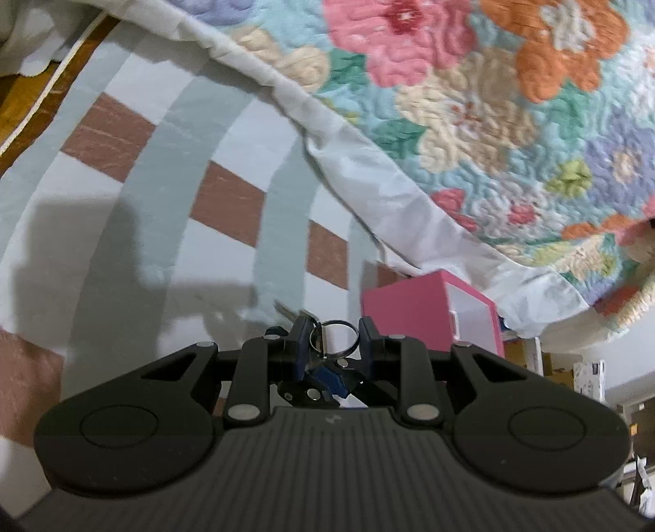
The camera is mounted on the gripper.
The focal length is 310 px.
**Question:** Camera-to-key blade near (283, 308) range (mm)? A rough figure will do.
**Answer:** 284 millimetres.

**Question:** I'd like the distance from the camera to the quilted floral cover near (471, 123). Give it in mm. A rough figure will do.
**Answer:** 307 millimetres.

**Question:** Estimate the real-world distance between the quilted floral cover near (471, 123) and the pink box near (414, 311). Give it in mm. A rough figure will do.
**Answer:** 228 millimetres.

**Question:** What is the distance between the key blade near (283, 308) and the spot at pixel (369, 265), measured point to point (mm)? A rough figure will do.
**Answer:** 174 millimetres.

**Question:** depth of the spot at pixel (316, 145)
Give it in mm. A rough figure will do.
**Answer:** 331 millimetres.

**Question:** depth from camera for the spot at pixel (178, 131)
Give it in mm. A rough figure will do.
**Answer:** 242 millimetres.

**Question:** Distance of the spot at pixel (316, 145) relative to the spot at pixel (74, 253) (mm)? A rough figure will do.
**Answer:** 267 millimetres.

